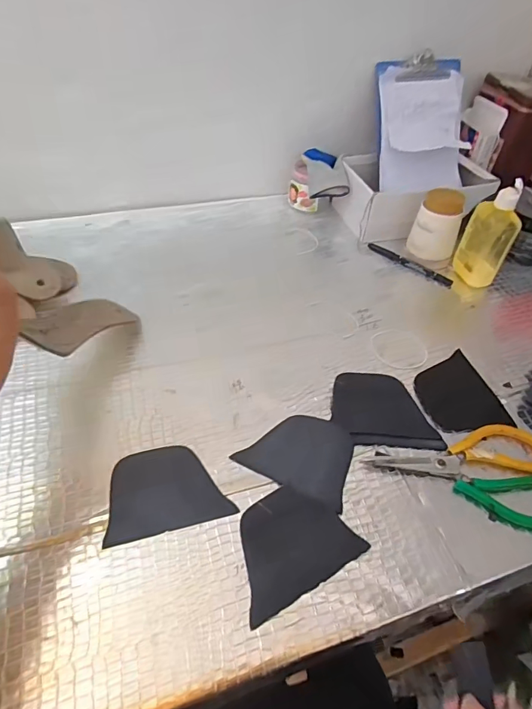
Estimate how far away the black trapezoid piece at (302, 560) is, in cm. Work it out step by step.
Endpoints: (250, 627), (370, 545)
Actual size ≈ 13.0 cm
Size in pixels = √((370 - 250)² + (627 - 545)²) = 145 px
Focal length ≈ 430 px
Depth = focal length × actual size / size in pixels = 430 × 13.0 / 145 = 38.6 cm
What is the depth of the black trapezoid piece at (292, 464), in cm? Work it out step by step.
Endpoints: (230, 456), (342, 510)
Actual size ≈ 13.0 cm
Size in pixels = √((342 - 230)² + (510 - 456)²) = 124 px
Depth = focal length × actual size / size in pixels = 430 × 13.0 / 124 = 45.1 cm
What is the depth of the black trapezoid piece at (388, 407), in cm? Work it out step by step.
Endpoints: (331, 420), (433, 427)
Actual size ≈ 11.6 cm
Size in pixels = √((433 - 331)² + (427 - 420)²) = 102 px
Depth = focal length × actual size / size in pixels = 430 × 11.6 / 102 = 48.9 cm
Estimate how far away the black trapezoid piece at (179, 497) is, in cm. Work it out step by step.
Endpoints: (102, 548), (239, 510)
Actual size ≈ 13.8 cm
Size in pixels = √((239 - 102)² + (548 - 510)²) = 142 px
Depth = focal length × actual size / size in pixels = 430 × 13.8 / 142 = 41.8 cm
